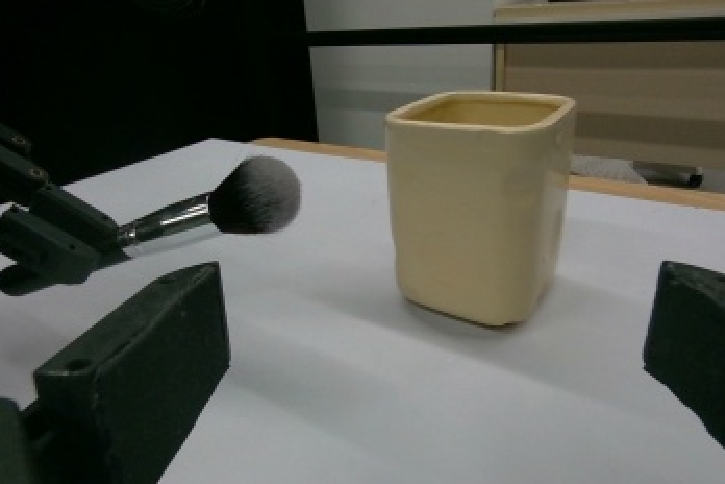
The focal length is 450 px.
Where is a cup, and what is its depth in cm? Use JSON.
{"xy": [480, 142], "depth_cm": 19.3}
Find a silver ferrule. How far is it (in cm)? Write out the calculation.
Position in the image: (176, 226)
Edge pixels: (160, 210), (171, 246)
Size in pixels = √((171 - 160)² + (246 - 210)²) = 38 px
Real size ≈ 1.7 cm
Depth = focal length · real size / size in pixels = 450 · 1.7 / 38 = 20.1 cm
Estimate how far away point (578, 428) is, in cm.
18.7
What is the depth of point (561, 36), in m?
1.007
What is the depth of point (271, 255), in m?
0.336
